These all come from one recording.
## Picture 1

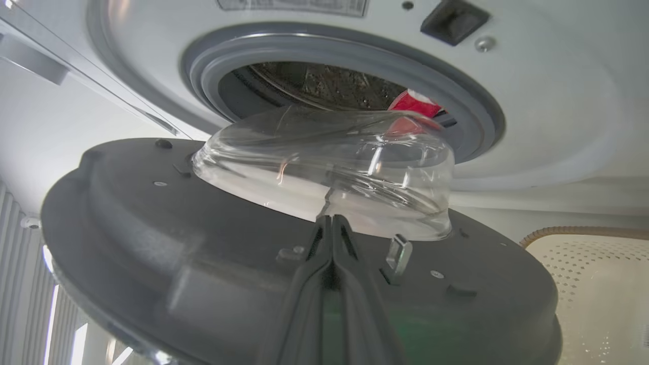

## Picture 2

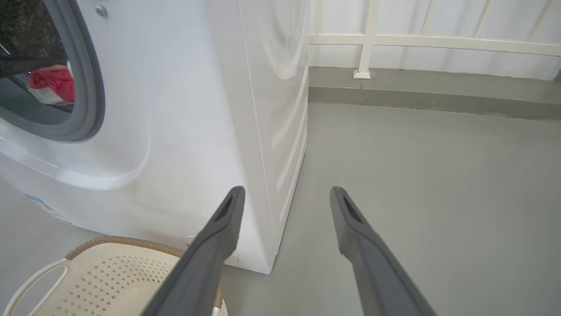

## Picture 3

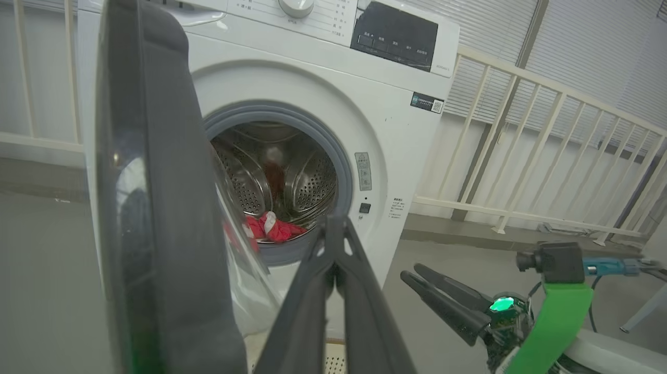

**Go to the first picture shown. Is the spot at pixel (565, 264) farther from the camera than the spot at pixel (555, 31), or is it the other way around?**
The spot at pixel (565, 264)

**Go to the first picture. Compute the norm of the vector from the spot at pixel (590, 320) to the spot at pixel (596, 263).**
0.095 m

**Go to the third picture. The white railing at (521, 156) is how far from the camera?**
1.387 m

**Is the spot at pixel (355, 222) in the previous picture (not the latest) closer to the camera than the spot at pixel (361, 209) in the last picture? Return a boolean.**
True

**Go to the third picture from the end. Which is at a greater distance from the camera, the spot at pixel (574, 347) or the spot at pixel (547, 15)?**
The spot at pixel (574, 347)

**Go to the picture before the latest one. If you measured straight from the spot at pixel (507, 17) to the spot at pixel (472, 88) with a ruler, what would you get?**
0.271 m

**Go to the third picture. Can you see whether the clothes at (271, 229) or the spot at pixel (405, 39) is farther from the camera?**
The clothes at (271, 229)

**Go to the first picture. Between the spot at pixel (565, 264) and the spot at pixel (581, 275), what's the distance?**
0.033 m

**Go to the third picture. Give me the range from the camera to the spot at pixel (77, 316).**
0.628 m

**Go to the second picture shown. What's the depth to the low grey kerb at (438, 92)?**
0.797 m

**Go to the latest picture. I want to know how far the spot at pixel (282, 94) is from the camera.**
0.420 m

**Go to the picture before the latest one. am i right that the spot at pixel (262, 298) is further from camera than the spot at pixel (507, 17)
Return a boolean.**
False

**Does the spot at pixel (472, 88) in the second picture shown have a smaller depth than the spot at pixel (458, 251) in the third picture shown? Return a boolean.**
True

